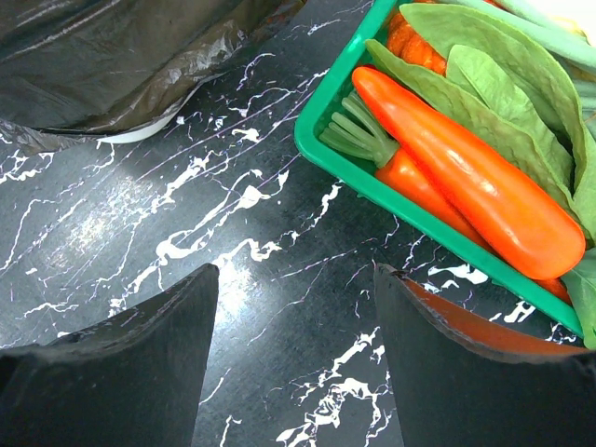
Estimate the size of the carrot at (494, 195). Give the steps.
Physical size ≈ 16.9 cm
Edges: (366, 67), (568, 269)
Size in pixels = √((568 - 366)² + (269 - 67)²) = 286 px
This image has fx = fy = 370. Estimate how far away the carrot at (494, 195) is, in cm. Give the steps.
Depth = focal length · physical size / size in pixels = 370 · 16.9 / 286 = 21.9 cm
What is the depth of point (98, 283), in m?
0.284
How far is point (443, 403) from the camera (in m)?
0.079
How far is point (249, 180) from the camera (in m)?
0.284
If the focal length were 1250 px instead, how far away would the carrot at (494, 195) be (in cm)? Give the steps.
Depth = focal length · physical size / size in pixels = 1250 · 16.9 / 286 = 73.9 cm
